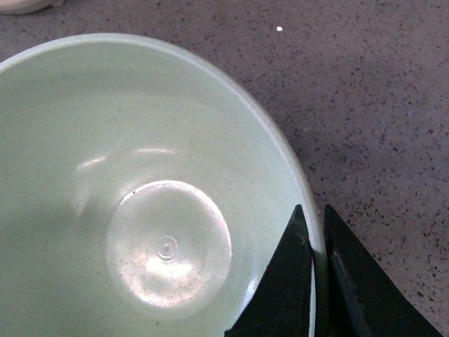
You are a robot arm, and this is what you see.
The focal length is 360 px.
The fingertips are eleven centimetres off the work surface.
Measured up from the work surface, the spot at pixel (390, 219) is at zero centimetres.
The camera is twenty-one centimetres above the work surface.
